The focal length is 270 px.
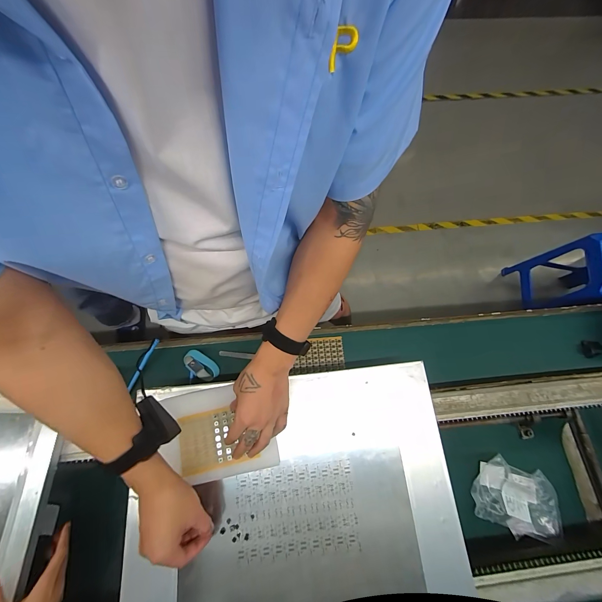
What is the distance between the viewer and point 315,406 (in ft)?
1.60

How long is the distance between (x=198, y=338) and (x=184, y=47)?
51.2 cm

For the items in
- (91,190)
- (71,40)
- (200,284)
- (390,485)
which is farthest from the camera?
(390,485)

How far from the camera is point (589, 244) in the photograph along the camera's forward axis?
3.428 ft

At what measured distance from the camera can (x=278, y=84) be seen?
0.17 metres

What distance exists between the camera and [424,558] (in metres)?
0.42

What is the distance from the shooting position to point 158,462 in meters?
0.35

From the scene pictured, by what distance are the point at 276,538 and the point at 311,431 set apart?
159 millimetres

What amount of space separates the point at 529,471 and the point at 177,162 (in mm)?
839

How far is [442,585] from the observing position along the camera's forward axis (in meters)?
0.41

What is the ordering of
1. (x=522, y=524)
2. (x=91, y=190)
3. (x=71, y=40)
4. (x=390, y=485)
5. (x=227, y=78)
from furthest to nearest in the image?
(x=522, y=524), (x=390, y=485), (x=91, y=190), (x=227, y=78), (x=71, y=40)

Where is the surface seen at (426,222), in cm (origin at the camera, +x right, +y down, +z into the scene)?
(70.5, -43.9, 153.0)

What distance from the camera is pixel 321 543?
42.2 centimetres

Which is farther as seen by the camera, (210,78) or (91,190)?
(91,190)

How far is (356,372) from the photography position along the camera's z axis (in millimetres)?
511

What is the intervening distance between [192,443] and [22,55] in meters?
0.46

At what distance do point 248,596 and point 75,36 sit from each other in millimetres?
611

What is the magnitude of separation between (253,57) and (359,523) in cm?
57.5

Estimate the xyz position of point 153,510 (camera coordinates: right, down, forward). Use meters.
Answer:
(-0.183, 0.260, 0.339)

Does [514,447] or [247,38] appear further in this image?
[514,447]

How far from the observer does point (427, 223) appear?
1530mm

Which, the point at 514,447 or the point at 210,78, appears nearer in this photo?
the point at 210,78

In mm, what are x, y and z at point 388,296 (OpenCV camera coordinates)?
(456, -21, 1421)
